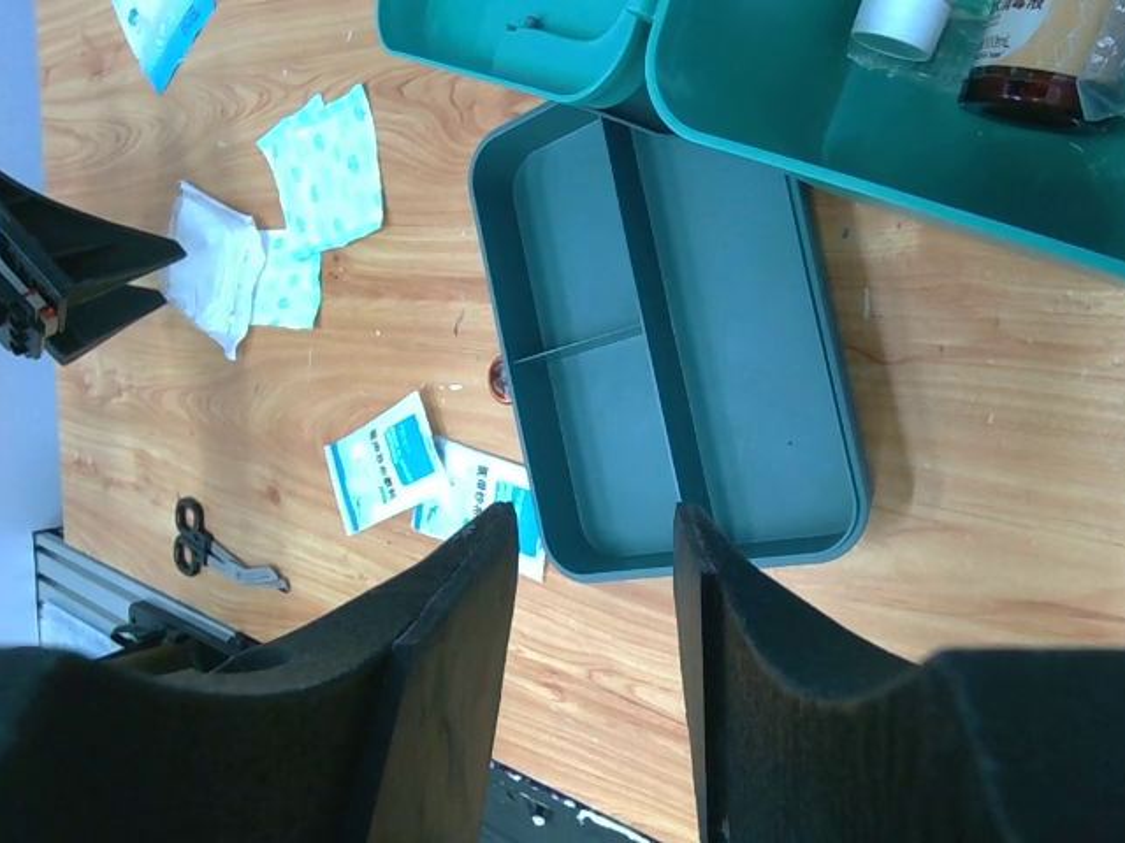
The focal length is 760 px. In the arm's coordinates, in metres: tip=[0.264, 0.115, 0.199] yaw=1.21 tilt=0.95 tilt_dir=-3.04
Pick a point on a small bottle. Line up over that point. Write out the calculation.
Small bottle: pixel (1016, 57)
Spot straight below the gripper: (838, 450)
Error right in the picture ~ 0.061 m
Error up in the picture ~ 0.122 m
Picture right, in the arm's axes = (cos(yaw), sin(yaw)) = (cos(1.21), sin(1.21)) = (0.353, 0.936)
Picture up, in the arm's axes = (-sin(yaw), cos(yaw)) = (-0.936, 0.353)
Move = error right * picture right + error up * picture up = 0.061 * (0.353, 0.936) + 0.122 * (-0.936, 0.353) = (-0.093, 0.100) m
New position = tip + move = (0.264, 0.115) + (-0.093, 0.100) = (0.171, 0.215) m
Distance to move = sqrt((-0.093)**2 + 0.100**2) = 0.137 m
Lined up before moving (within 0.02 m)? 0.137 >= 0.02, so no
